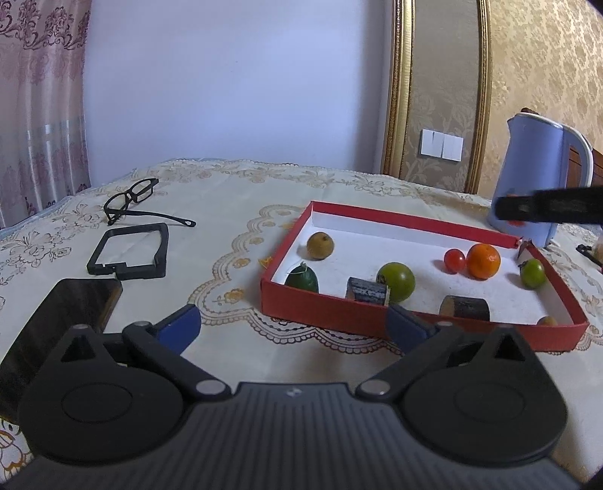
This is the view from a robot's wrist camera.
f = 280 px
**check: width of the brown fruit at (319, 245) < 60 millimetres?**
Yes

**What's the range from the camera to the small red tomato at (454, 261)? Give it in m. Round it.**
0.27 metres

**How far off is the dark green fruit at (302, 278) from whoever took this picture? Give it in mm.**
207 millimetres

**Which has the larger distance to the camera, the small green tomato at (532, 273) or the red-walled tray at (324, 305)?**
The small green tomato

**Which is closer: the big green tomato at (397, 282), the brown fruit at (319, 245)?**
The big green tomato

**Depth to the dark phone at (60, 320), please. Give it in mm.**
161 millimetres

